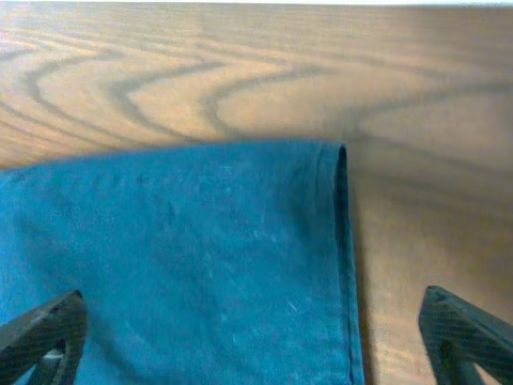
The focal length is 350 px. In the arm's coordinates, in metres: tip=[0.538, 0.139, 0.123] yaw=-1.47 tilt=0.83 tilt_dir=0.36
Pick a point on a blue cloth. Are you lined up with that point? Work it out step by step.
Blue cloth: at (195, 234)
Spot straight below the gripper: (307, 321)
Error right in the image ≈ -0.076 m
Error up in the image ≈ 0.058 m
Image right, in the arm's axes = (cos(yaw), sin(yaw)) = (cos(-1.47), sin(-1.47)) = (0.101, -0.995)
Image up, in the arm's axes = (-sin(yaw), cos(yaw)) = (0.995, 0.101)
Move = error right × image right + error up × image up = -0.076 × (0.101, -0.995) + 0.058 × (0.995, 0.101) = (0.050, 0.081) m
New position = tip + move = (0.538, 0.139) + (0.050, 0.081) = (0.588, 0.220) m
Length of the move = √(0.050² + 0.081²) = 0.095 m
Lined up (within 0.02 m)? 0.095 ≥ 0.02, so no
